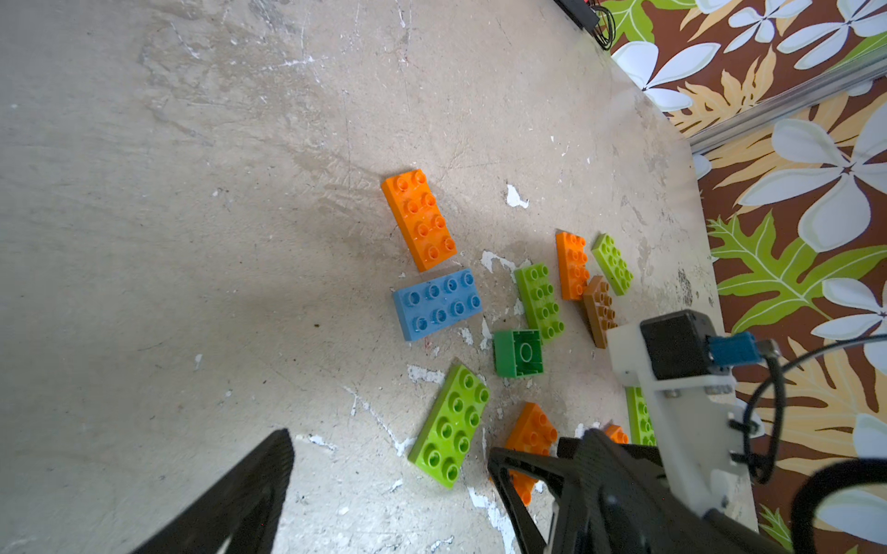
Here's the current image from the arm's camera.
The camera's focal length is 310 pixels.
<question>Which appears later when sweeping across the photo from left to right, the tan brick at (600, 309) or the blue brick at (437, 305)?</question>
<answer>the tan brick</answer>
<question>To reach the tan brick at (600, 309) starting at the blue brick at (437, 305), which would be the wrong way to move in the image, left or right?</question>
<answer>left</answer>
